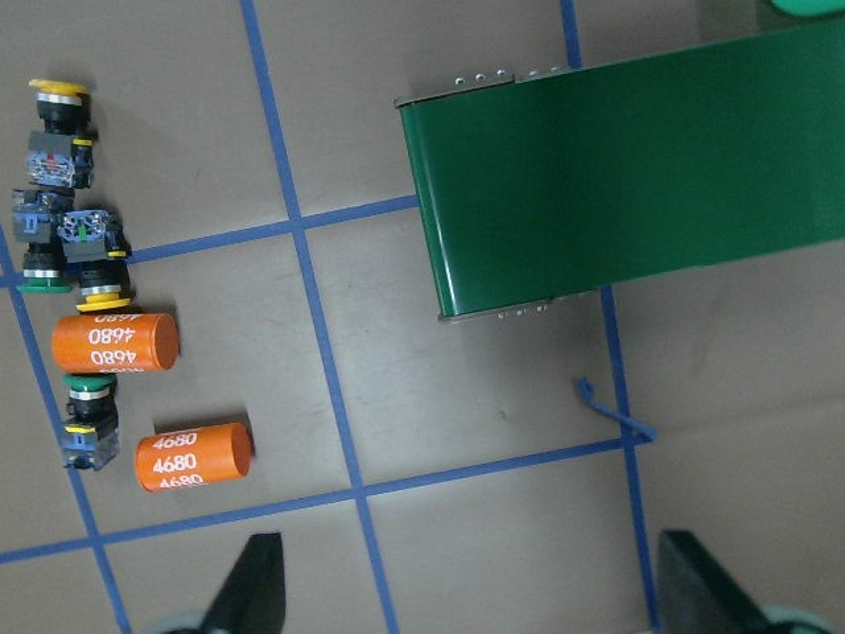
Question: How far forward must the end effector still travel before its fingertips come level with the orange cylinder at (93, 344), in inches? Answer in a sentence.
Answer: The approach-axis offset between the TCP and the orange cylinder at (93, 344) is 12.1 in.

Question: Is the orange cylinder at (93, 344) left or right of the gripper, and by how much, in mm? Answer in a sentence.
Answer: The left/right gap between the gripper fingers and the orange cylinder at (93, 344) measures 268 mm left.

